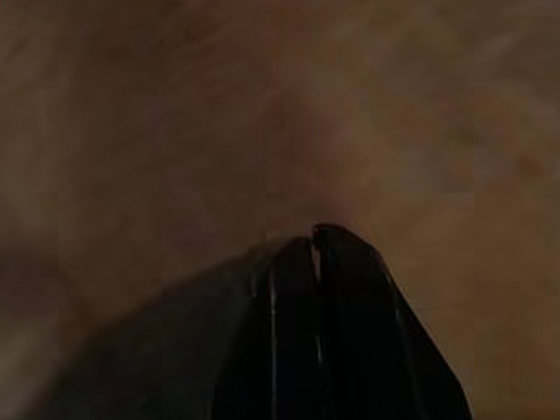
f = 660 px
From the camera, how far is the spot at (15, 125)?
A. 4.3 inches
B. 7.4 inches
A.
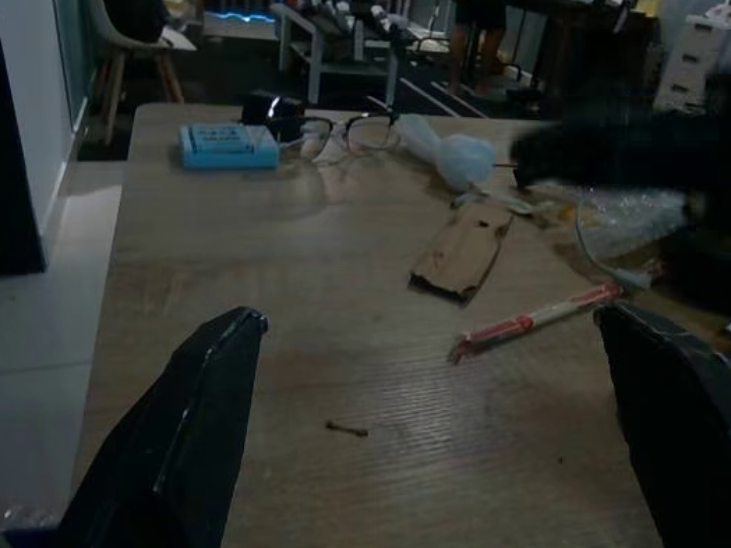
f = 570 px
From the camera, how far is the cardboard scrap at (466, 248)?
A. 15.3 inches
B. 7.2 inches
A.
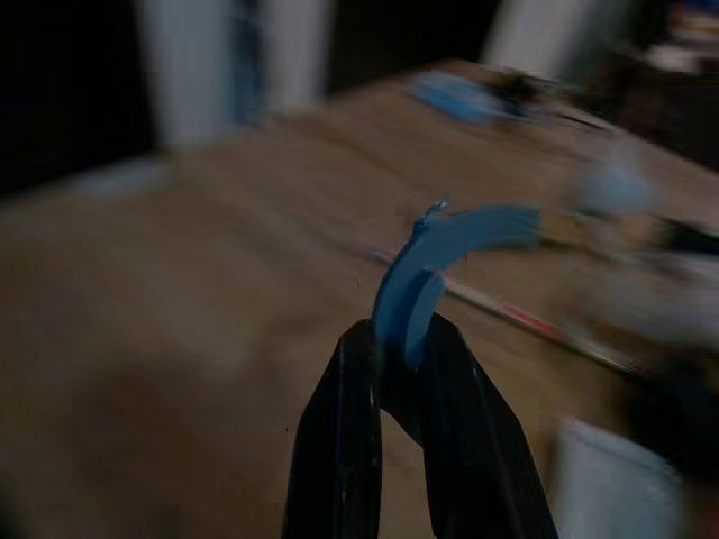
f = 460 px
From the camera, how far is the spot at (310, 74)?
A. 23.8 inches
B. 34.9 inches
B.
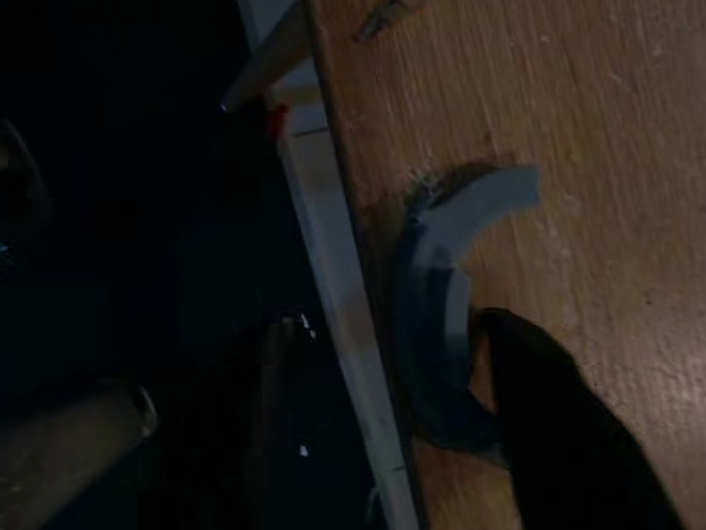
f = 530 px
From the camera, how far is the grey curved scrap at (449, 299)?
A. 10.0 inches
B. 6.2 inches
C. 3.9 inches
C.
